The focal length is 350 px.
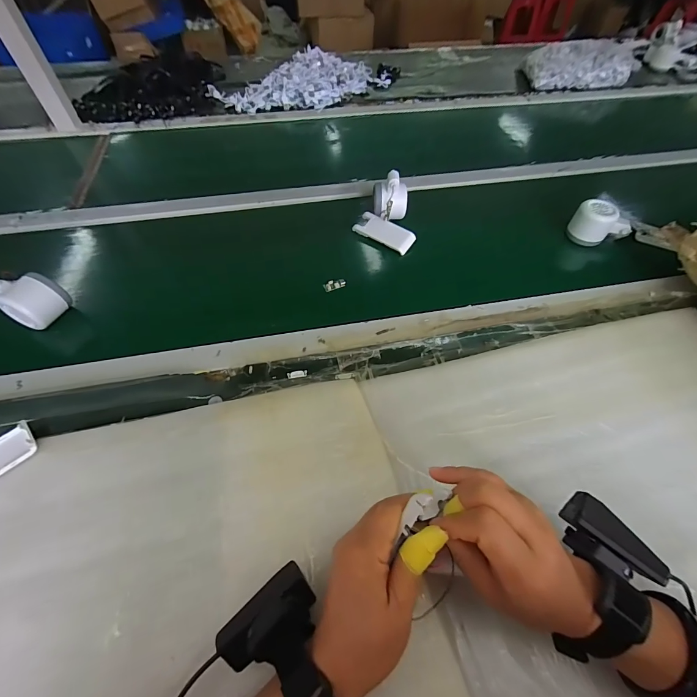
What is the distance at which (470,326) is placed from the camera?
461mm

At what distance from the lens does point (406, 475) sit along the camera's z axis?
0.351 meters

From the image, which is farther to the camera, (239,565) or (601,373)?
(601,373)

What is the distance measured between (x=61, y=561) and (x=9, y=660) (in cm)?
6.6

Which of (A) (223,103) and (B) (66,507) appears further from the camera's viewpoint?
(A) (223,103)

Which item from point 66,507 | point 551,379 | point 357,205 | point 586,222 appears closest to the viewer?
point 66,507

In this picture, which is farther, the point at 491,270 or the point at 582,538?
the point at 491,270

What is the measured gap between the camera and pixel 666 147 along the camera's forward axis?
1164mm

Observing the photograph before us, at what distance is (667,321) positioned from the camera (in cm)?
46.4

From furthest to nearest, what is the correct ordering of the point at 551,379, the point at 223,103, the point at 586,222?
the point at 223,103 → the point at 586,222 → the point at 551,379

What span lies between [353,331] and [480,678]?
1.156 feet

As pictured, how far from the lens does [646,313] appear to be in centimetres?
47.8

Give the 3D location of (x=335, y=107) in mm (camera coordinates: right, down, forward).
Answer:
(-33, -602, 864)

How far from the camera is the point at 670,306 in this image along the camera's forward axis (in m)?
0.484

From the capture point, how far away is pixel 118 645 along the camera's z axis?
0.271 metres

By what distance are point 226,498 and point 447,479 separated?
20.9cm

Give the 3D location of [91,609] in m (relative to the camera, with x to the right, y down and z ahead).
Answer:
(-0.212, 0.215, 0.285)

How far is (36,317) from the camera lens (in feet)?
1.455

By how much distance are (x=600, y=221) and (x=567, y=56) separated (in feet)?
2.307

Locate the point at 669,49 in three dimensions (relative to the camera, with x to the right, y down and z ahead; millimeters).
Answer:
(931, -865, 1002)

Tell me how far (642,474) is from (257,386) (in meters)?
0.425

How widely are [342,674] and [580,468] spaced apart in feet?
0.981

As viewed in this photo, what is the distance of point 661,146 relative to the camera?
1169 millimetres
